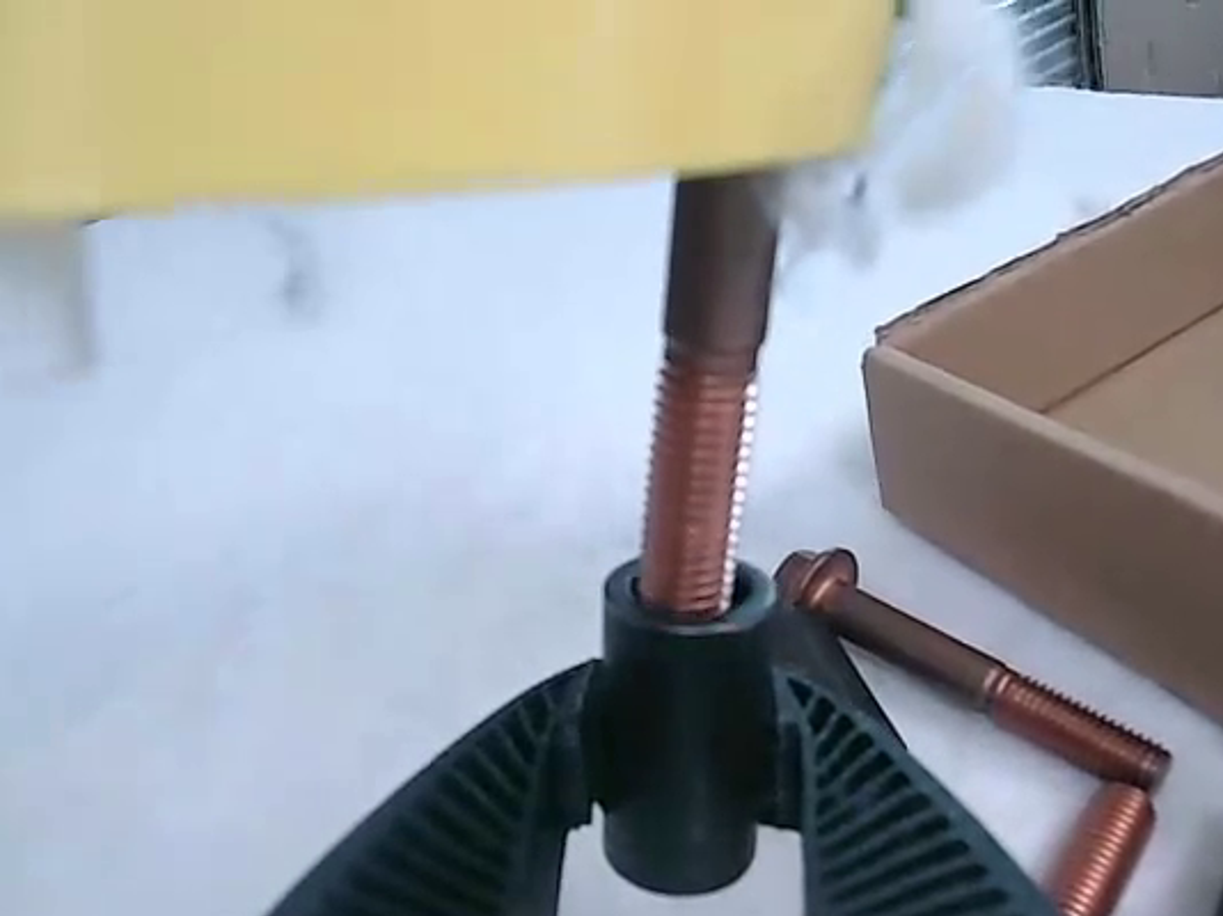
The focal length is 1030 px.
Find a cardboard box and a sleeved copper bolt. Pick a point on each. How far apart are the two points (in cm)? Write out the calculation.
Cardboard box: at (1153, 424), depth ≈ 23.9 cm
Sleeved copper bolt: at (816, 582), depth ≈ 19.0 cm
Offset in the image plane ≈ 9.0 cm
Depth offset = 23.9 - 19.0 = 4.9 cm
Straight-line distance = sqrt(offset in the image plane^2 + depth offset^2) = sqrt(9.0^2 + 4.9^2) = 10.2 cm
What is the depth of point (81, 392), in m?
0.336
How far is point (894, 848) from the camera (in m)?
0.094
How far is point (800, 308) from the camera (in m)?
0.309
